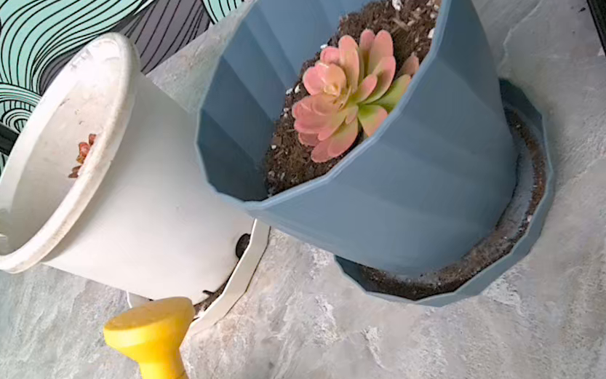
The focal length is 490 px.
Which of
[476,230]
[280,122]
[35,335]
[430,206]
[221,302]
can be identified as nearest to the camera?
[430,206]

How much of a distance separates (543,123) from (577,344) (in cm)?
10.0

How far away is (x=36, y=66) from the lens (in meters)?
0.702

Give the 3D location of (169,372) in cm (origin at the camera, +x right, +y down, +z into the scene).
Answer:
(-6.3, 8.1, 22.2)

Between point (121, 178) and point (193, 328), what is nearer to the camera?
point (121, 178)

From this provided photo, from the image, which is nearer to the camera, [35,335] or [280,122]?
[280,122]

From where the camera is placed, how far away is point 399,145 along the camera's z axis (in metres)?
0.180

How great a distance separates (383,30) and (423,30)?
23 mm

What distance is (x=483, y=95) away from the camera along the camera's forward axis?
20.6 cm

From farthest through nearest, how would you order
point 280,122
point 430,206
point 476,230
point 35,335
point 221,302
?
1. point 35,335
2. point 221,302
3. point 280,122
4. point 476,230
5. point 430,206

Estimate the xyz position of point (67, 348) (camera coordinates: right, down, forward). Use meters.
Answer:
(-0.239, 0.151, 0.477)

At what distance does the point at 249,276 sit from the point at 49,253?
0.131 m

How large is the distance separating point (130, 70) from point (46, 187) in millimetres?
127

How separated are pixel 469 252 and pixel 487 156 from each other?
0.172ft

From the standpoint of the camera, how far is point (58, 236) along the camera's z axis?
0.886 ft

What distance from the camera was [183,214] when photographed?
31.9cm

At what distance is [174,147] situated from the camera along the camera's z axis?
1.014 ft

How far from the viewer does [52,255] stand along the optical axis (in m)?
0.286

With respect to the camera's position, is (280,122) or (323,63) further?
(280,122)

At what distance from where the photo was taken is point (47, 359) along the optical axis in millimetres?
497

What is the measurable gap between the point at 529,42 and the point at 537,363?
0.157 metres

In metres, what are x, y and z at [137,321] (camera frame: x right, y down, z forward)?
(-0.078, 0.059, 0.225)

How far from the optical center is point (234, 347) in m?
0.334
